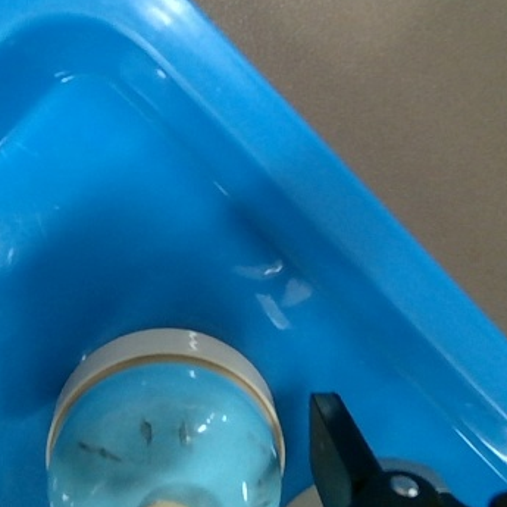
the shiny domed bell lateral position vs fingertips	7 millimetres right
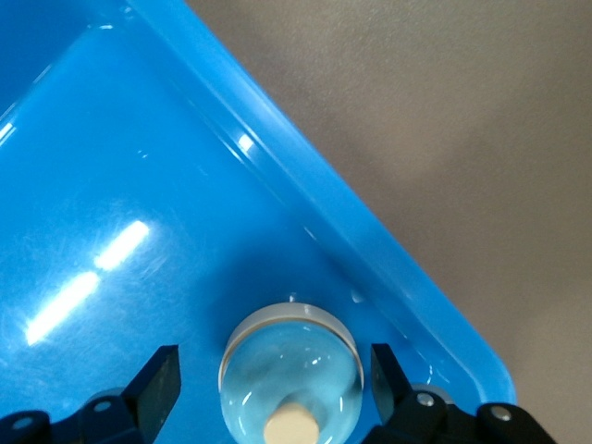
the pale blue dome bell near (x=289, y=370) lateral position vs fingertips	7 millimetres right
